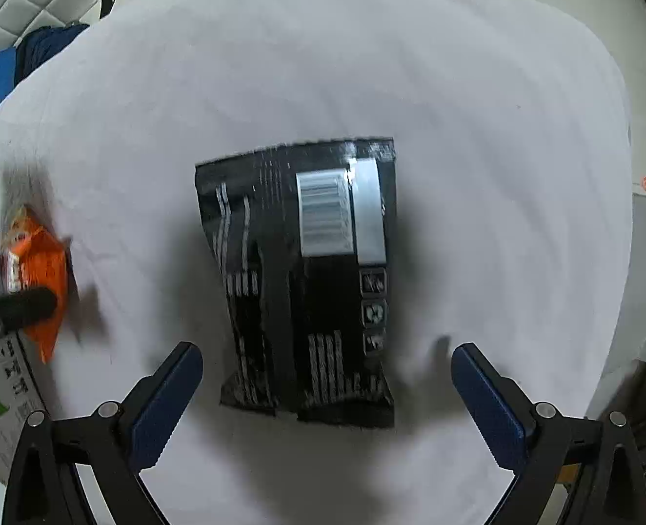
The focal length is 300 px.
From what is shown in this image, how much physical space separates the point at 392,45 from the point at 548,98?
0.252 feet

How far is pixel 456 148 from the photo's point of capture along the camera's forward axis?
10.4 cm

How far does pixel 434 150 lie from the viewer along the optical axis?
0.105 meters

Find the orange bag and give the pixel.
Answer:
[35, 269]

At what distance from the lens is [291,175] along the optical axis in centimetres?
10.0

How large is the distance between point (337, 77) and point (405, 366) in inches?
4.90

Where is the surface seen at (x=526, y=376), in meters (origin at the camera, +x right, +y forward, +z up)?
(0.103, 0.120, -0.058)

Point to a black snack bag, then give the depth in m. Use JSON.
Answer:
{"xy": [308, 279], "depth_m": 0.105}

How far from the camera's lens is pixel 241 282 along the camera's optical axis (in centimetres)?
10.9

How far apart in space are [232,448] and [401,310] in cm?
12.9

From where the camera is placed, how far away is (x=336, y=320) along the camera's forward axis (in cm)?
10.7

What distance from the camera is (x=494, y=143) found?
10.2 centimetres

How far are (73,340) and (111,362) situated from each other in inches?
1.61

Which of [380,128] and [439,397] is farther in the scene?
[439,397]

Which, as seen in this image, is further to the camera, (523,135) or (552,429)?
(523,135)

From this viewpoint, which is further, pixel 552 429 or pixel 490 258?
pixel 490 258

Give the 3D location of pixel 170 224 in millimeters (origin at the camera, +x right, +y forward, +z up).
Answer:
(-69, 122, 17)

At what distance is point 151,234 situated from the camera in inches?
4.91

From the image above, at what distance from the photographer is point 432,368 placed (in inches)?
4.85
